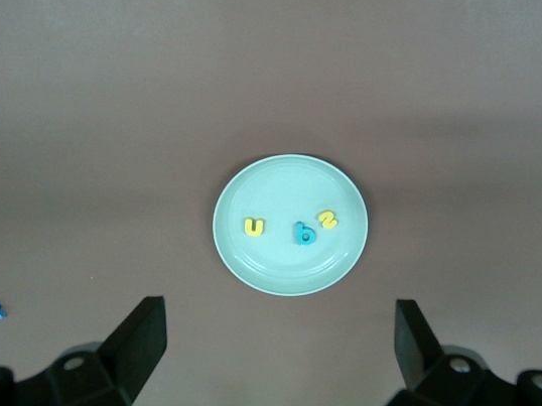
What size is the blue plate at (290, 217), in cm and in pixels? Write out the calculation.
Actual span ≈ 19.7 cm
Edge pixels: (213, 225), (367, 225)
Apparent span = 367 - 213 = 154 px
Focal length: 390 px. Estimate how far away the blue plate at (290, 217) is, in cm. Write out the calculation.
Depth = focal length * actual span / apparent span = 390 * 19.7 / 154 = 49.9 cm
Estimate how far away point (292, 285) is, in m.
0.532
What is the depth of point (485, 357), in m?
0.598
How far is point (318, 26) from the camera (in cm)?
45.4
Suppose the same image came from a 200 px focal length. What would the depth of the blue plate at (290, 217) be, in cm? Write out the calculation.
Depth = focal length * actual span / apparent span = 200 * 19.7 / 154 = 25.6 cm
